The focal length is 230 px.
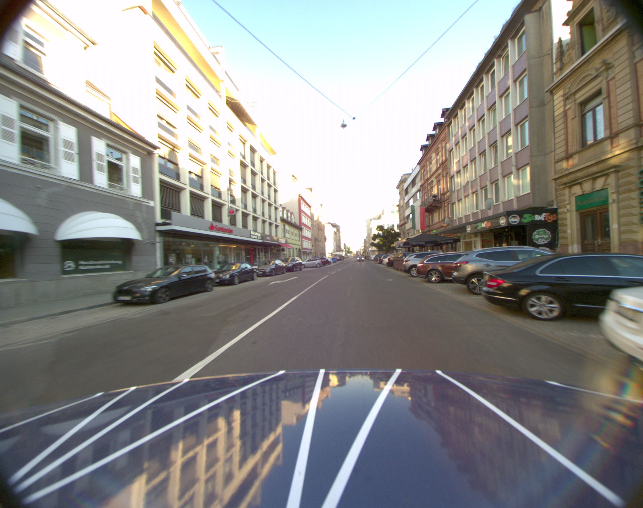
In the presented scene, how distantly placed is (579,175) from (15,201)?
23.8 metres

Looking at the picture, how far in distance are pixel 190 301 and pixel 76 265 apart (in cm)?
561

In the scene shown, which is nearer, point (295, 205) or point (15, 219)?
point (15, 219)

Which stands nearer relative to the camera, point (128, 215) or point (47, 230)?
point (47, 230)

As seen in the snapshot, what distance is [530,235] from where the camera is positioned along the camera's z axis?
12.7 m

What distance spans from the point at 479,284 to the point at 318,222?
71.5 metres

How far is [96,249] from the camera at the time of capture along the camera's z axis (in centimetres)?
1351

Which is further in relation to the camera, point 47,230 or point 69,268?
point 69,268

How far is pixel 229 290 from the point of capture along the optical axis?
41.5 feet

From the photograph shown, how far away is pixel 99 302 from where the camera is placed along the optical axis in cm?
904

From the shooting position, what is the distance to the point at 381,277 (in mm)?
15956

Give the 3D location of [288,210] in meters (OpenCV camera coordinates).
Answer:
(-6.89, -9.30, 45.86)

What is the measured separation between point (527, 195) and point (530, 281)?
493 inches

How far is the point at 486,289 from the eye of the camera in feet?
18.0

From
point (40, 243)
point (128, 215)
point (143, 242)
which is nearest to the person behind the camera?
point (40, 243)

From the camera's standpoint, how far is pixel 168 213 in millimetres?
15365

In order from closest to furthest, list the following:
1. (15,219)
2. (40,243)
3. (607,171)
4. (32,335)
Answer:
(32,335)
(15,219)
(40,243)
(607,171)

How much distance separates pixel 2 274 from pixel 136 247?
14.7 ft

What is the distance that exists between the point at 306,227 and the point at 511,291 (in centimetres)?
5163

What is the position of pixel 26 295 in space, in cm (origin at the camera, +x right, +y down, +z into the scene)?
(-1080, 140, 824)

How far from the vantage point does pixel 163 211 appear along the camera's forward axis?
48.9ft

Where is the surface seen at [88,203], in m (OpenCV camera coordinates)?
(-10.69, -2.41, 10.32)

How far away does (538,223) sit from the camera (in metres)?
12.6
